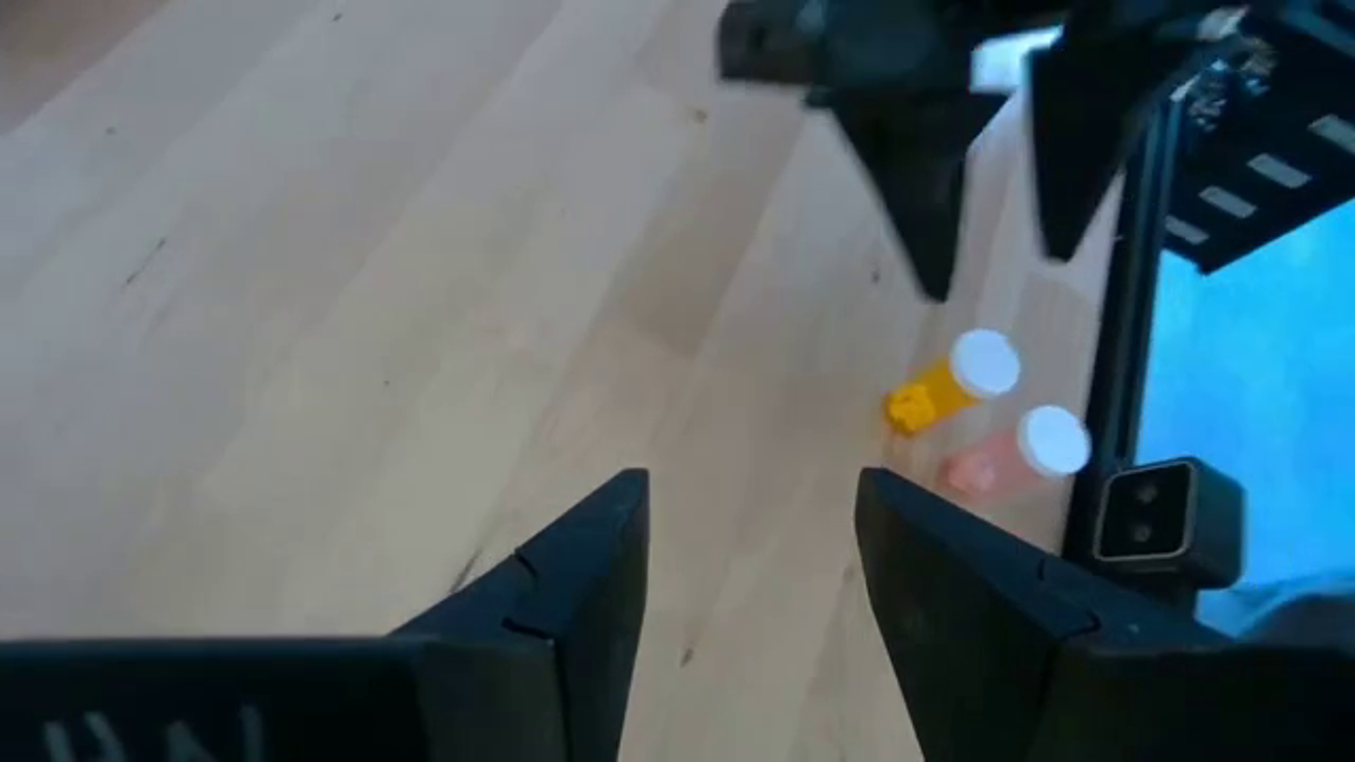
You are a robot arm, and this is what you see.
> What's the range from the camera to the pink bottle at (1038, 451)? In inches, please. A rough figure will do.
10
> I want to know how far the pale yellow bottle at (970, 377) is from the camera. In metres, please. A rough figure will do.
0.27
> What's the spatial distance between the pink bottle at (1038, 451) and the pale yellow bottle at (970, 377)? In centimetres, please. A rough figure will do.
4
